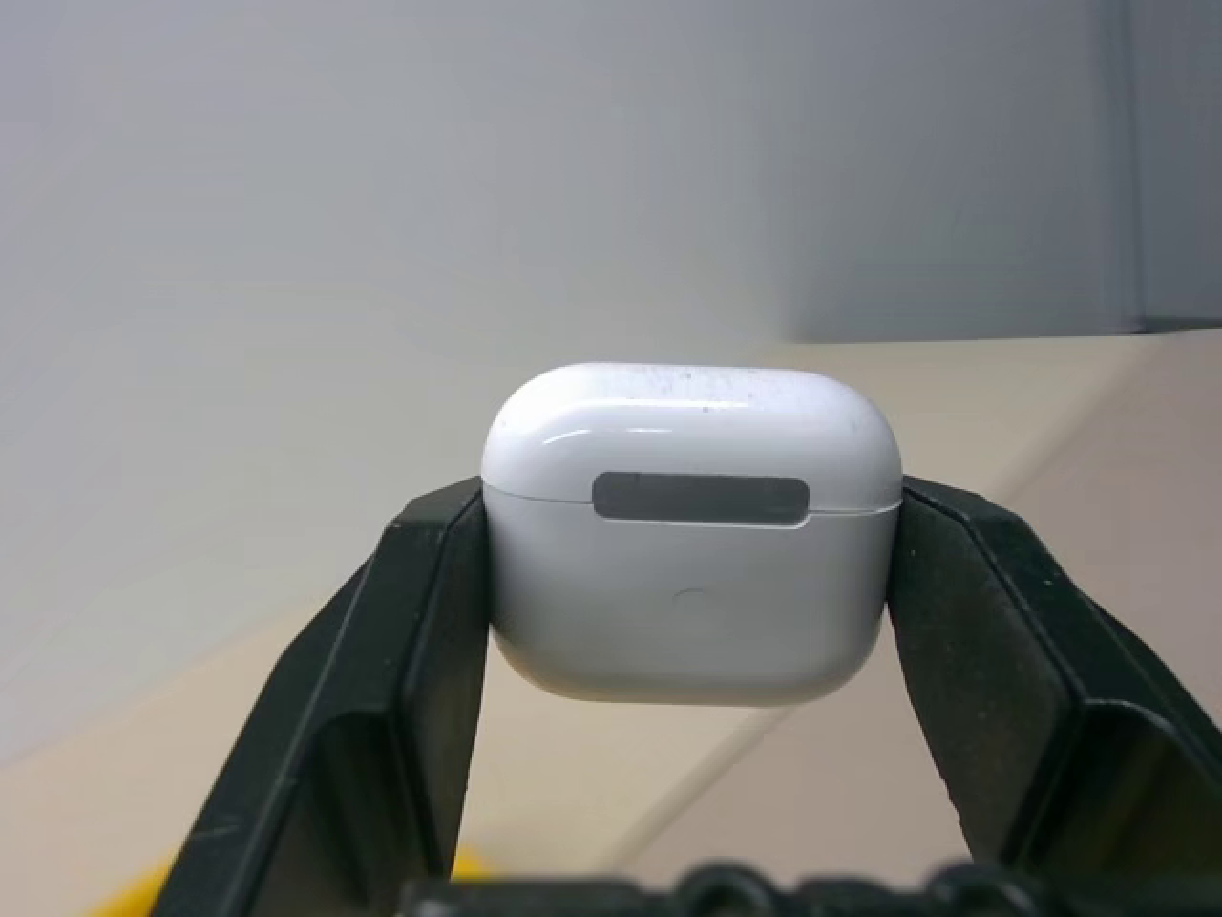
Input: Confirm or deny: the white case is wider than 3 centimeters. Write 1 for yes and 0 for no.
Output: 1
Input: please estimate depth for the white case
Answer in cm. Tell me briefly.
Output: Roughly 8 centimeters from the viewpoint.
